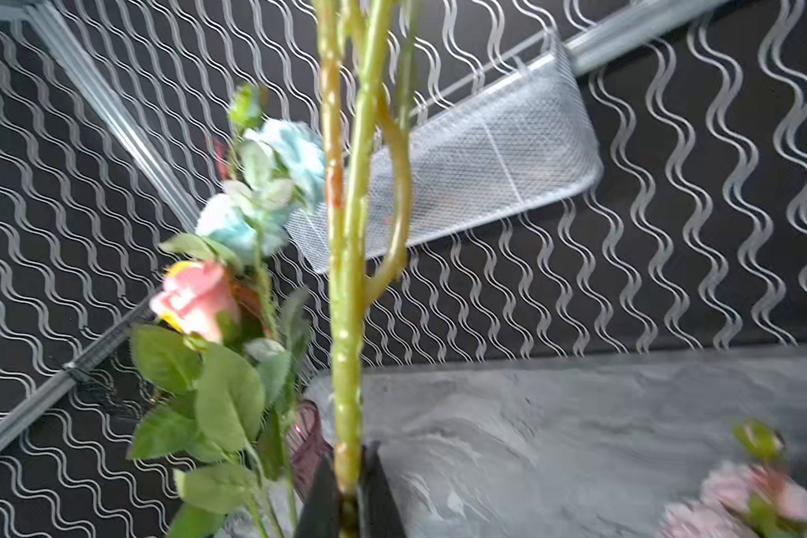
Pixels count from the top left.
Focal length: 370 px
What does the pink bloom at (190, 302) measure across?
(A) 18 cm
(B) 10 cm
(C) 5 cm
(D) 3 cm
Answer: (C)
